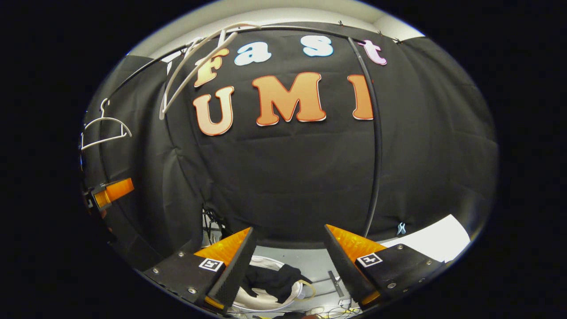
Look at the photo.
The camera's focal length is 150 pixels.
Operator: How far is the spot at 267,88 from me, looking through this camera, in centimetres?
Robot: approximately 67.1 cm
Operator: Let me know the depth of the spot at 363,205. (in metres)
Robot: approximately 0.836 m
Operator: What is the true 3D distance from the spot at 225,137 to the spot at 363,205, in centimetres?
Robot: approximately 104.6 cm
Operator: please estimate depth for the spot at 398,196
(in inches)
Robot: approximately 31.2 in
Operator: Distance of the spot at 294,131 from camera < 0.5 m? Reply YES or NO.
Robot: NO
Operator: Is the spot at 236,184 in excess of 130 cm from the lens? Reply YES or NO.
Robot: NO
